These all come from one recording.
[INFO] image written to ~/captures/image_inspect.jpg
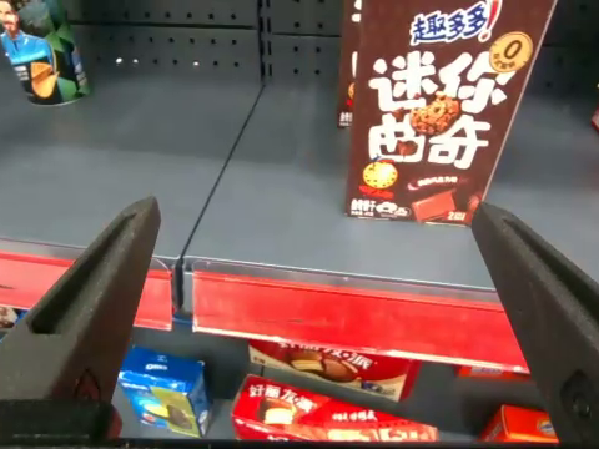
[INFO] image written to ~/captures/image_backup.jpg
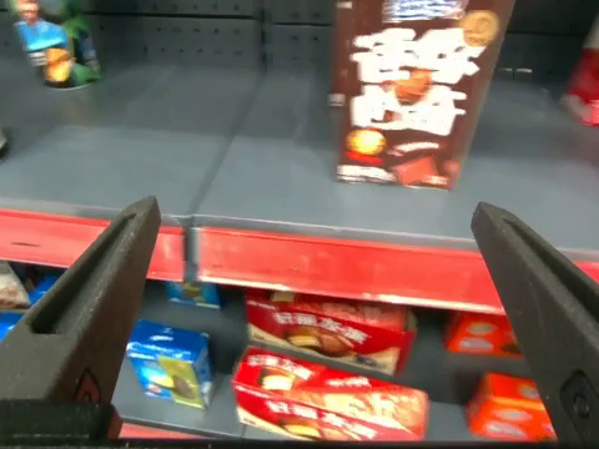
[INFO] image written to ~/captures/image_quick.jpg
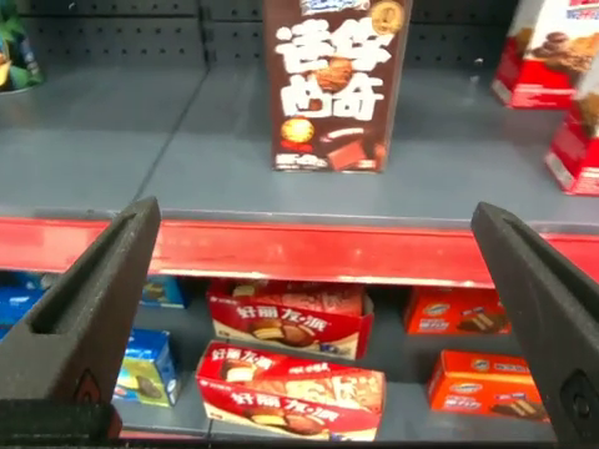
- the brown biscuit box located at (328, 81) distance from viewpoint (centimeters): 28.5
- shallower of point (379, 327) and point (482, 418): point (482, 418)
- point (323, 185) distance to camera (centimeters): 32.3
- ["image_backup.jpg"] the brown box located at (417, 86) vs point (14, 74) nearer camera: brown box located at (417, 86)
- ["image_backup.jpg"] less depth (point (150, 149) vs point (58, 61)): point (150, 149)
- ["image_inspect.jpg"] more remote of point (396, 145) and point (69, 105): point (69, 105)
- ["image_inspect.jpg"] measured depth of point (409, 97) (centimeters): 22.9
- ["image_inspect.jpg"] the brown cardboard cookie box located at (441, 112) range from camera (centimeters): 23.3
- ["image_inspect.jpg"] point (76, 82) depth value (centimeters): 42.8
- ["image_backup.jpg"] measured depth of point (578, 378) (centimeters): 7.9
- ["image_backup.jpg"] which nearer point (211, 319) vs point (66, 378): point (66, 378)
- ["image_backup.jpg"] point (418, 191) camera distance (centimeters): 31.8
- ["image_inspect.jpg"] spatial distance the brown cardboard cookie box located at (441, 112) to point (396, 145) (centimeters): 3.1
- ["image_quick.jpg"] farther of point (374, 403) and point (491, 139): point (374, 403)
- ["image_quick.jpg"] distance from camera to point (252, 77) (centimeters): 48.1
